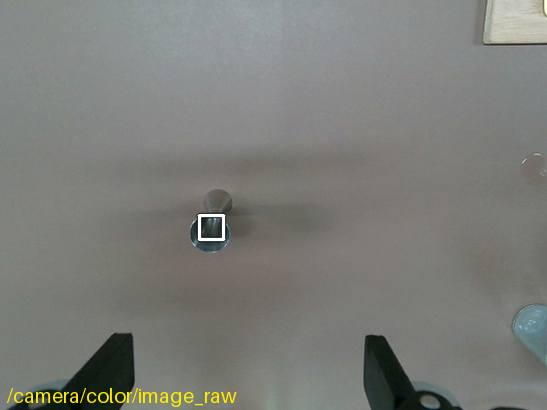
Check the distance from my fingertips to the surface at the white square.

About 30.8cm.

